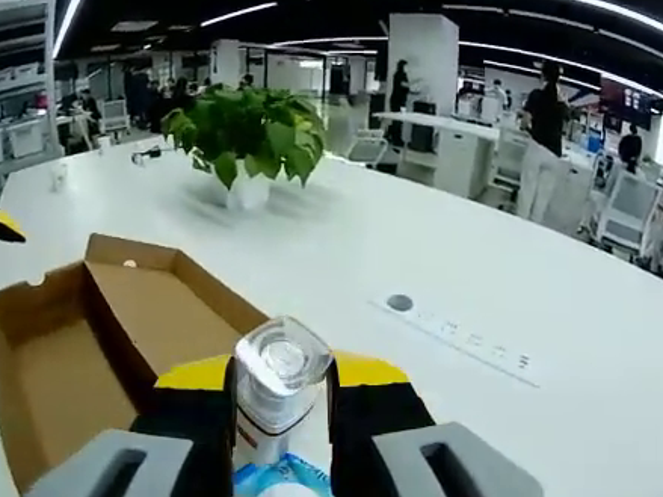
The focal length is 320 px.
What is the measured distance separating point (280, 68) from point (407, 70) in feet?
7.785

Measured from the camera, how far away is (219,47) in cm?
474.0

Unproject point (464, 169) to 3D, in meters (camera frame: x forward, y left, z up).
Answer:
(2.838, -1.308, 0.719)

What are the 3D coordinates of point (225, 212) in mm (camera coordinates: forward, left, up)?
(707, 244, 83)

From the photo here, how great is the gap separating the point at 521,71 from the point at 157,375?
700.2 centimetres

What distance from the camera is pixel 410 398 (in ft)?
0.267

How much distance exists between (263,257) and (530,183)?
253.8 cm

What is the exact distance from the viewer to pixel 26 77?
1.074 m

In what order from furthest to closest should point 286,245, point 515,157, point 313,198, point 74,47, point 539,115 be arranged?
point 74,47 → point 515,157 → point 539,115 → point 313,198 → point 286,245

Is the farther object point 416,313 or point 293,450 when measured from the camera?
point 416,313

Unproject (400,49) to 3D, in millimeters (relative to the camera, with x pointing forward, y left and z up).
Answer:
(4786, -1373, 3466)

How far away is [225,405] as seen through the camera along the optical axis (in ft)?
0.247

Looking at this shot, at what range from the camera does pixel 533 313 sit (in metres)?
0.454

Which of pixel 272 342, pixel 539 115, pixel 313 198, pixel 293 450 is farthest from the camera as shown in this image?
pixel 539 115

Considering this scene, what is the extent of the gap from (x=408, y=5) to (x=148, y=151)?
17.346 ft

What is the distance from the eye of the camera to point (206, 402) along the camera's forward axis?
0.074m

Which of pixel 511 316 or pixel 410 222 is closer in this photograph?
pixel 511 316

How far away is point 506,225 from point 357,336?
58.3 cm

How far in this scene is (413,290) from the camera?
50.0 cm

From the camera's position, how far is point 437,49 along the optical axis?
14.903 feet

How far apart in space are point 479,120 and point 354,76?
2.493 meters

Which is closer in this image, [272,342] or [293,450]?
[272,342]

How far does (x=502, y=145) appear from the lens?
255.3 centimetres
